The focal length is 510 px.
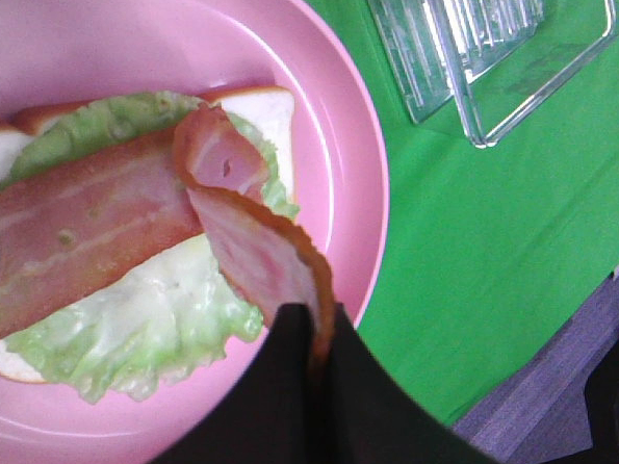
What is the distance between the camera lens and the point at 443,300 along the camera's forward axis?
33.3 cm

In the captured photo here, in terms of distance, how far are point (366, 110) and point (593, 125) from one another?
25.1 cm

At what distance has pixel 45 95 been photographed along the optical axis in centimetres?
17.3

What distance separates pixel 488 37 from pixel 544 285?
19.8 centimetres

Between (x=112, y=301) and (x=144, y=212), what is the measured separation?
34 mm

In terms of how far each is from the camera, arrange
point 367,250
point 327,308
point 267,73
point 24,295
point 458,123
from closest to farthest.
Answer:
point 327,308, point 24,295, point 267,73, point 367,250, point 458,123

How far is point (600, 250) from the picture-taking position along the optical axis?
0.437 m

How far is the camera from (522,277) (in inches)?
14.91

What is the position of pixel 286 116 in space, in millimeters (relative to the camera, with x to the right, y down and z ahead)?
(-9, -48, 210)

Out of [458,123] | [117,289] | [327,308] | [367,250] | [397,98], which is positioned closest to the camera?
[327,308]

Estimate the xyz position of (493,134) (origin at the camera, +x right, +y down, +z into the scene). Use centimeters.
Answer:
(9.0, -4.8, 25.1)

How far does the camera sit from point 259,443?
0.067 meters

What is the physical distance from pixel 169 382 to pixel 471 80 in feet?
0.754

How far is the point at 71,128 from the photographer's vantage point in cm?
16.4

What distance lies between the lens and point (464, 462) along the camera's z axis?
0.062m

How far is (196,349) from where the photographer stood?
21.0 cm

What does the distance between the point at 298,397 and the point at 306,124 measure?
167 millimetres

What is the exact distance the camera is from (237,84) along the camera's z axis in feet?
0.685

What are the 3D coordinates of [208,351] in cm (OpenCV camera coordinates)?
(-4.2, 4.9, 21.5)

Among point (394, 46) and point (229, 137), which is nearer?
point (229, 137)

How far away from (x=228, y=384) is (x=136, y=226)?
97mm

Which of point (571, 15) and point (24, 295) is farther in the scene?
point (571, 15)

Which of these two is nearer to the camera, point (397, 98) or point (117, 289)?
point (117, 289)
